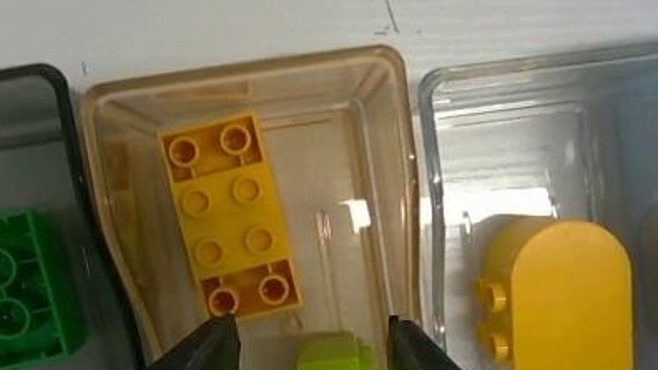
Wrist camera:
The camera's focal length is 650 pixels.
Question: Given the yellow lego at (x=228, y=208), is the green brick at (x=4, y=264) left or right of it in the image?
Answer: left

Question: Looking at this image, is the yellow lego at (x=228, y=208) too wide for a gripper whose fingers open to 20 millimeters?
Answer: Yes

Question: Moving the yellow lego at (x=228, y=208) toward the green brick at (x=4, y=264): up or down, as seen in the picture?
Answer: down

